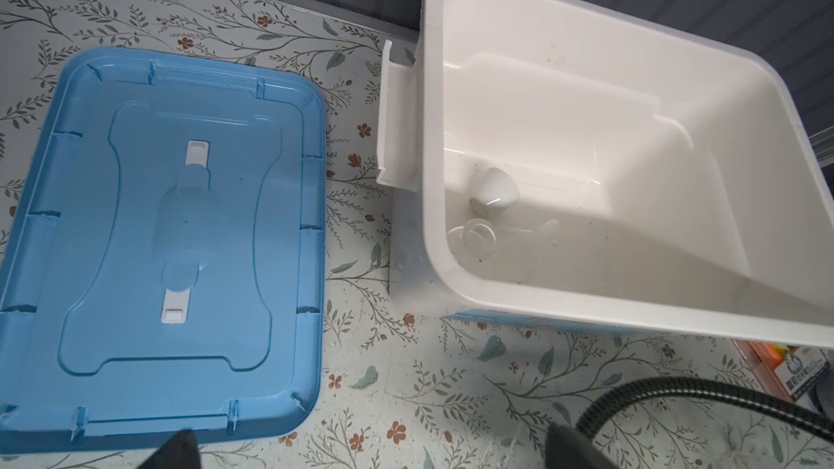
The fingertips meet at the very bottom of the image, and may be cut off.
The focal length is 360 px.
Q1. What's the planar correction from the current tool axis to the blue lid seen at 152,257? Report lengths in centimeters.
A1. Left 18.8 cm, then down 5.8 cm

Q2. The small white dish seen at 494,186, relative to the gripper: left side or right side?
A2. Right

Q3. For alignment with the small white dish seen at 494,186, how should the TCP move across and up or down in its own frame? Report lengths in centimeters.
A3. Right 13.0 cm, then down 2.6 cm

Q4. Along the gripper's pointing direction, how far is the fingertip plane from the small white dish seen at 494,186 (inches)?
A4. 11.5 in

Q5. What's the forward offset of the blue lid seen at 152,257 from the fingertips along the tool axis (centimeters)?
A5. 21.1 cm

